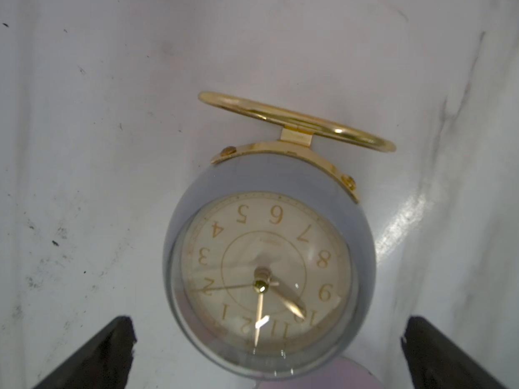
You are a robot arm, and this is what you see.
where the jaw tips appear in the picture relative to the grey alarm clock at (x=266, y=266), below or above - below
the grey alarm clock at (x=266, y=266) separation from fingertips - 2.2 cm
